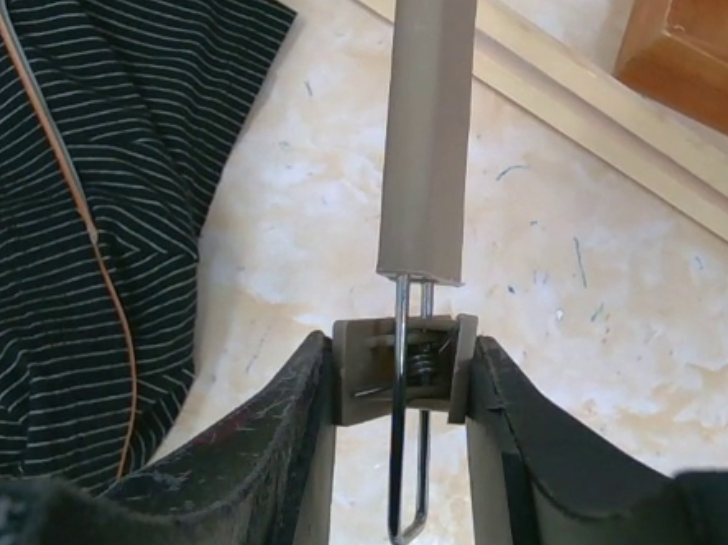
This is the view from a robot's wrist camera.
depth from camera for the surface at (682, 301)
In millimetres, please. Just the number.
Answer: 340
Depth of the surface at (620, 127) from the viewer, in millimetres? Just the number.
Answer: 316
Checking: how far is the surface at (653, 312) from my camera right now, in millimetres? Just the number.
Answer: 336
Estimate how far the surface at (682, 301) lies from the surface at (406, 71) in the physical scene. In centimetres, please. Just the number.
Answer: 26.2
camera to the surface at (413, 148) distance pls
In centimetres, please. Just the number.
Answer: 13.1
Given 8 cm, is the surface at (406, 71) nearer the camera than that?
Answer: Nope.
